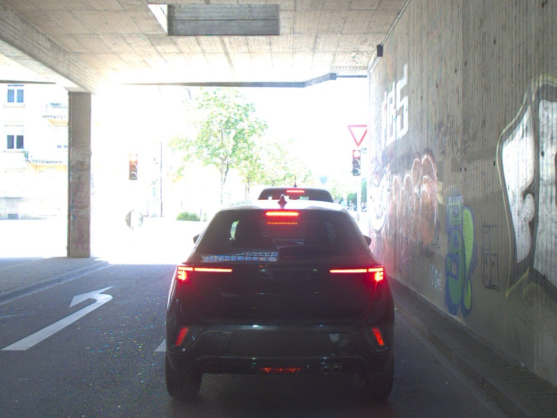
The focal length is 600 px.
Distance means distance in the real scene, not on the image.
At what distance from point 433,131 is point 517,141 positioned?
3289mm

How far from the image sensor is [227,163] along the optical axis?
6006 centimetres

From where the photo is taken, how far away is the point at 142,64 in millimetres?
15104

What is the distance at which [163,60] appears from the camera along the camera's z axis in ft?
48.4

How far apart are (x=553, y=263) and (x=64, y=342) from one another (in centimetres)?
505

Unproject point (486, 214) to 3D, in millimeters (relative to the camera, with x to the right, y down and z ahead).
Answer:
(2302, 61, 6598)

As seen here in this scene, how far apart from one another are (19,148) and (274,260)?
172 ft

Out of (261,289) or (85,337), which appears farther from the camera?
(85,337)

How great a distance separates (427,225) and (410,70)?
9.20 feet

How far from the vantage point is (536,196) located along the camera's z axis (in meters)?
5.23

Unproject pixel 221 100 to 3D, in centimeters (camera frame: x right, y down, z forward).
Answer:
(-508, -918, 5384)

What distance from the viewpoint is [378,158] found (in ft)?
47.0

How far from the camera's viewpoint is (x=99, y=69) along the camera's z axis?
15559mm

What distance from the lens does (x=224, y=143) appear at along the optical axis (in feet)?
182

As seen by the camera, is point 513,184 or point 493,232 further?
point 493,232

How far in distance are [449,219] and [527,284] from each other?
2.60 m

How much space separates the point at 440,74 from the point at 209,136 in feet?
153

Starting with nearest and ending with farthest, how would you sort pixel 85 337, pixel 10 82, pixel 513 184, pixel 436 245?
pixel 513 184 < pixel 85 337 < pixel 436 245 < pixel 10 82

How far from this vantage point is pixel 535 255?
531cm

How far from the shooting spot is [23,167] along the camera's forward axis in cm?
4798

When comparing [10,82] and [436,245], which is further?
[10,82]

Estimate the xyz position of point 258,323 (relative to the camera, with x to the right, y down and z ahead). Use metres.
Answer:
(-0.14, 0.76, 4.22)

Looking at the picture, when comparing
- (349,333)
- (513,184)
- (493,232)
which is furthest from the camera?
(493,232)
